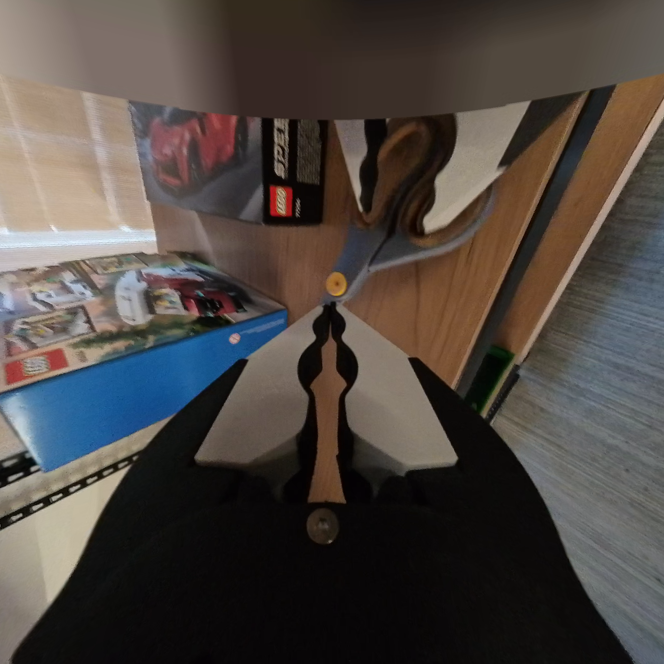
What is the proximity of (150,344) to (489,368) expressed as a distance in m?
0.669

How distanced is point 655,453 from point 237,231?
1.553 meters

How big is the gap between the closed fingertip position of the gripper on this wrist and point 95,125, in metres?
0.557

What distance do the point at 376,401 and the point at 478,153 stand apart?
0.101 m

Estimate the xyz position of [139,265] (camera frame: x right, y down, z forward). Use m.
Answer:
(-0.253, -0.088, 0.367)

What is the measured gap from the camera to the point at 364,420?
74 millimetres

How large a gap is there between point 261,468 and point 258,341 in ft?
0.797

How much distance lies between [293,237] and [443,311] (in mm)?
163

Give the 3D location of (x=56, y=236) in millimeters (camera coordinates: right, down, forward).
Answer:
(-449, -156, 454)

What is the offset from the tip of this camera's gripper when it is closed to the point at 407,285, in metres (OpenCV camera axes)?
(0.055, -0.020, 0.050)

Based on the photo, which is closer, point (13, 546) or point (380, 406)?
point (380, 406)

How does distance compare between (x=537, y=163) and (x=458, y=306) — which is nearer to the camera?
(x=537, y=163)

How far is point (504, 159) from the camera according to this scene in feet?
0.338

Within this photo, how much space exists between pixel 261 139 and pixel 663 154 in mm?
1268

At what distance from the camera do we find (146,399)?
0.768ft

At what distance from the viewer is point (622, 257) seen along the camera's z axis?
3.064ft

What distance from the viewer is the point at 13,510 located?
56.6cm

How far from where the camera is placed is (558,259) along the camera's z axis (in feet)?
1.769

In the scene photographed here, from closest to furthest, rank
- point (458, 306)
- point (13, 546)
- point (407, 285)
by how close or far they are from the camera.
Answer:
point (458, 306)
point (407, 285)
point (13, 546)

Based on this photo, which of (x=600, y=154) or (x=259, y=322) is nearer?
(x=259, y=322)

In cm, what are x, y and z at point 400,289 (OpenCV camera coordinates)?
(5.1, -3.2, 20.8)

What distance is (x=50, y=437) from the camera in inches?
7.66

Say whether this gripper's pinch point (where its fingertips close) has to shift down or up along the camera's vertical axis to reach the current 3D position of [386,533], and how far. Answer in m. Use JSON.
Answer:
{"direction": "down", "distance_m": 0.050}

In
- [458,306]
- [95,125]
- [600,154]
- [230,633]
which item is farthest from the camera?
[600,154]

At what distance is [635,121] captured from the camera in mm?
431

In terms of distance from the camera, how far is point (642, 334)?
94.8cm

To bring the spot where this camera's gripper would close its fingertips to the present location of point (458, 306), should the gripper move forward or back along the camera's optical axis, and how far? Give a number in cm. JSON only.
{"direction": "forward", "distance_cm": 3.0}
